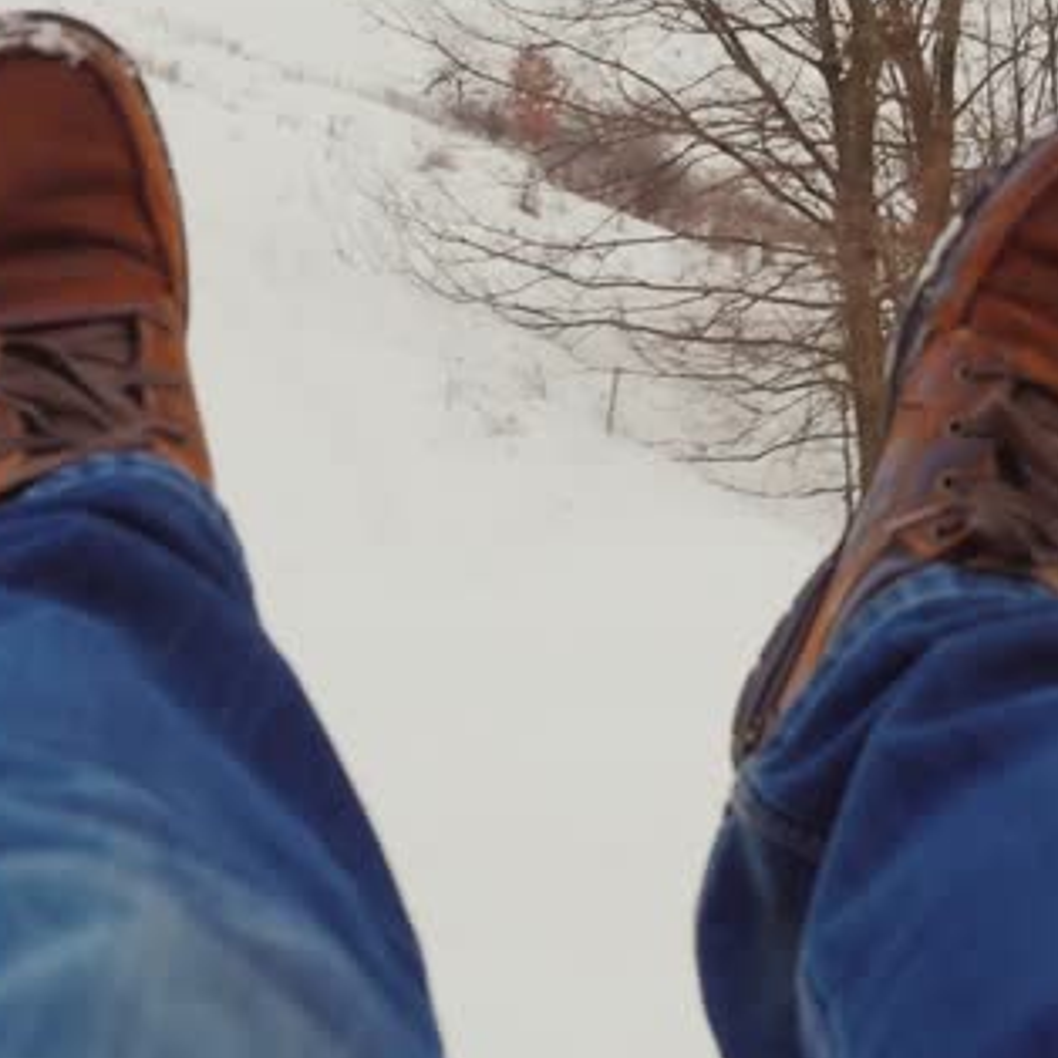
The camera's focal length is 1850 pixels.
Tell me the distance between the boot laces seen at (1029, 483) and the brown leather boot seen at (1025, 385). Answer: My estimate is 0.050 meters.
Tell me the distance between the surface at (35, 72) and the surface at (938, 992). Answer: My estimate is 0.522 meters.
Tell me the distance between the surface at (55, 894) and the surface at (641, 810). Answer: My estimate is 0.411 meters.
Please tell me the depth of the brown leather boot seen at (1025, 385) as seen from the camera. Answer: I'd estimate 0.672 meters.
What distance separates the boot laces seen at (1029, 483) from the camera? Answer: Roughly 0.638 meters from the viewpoint.
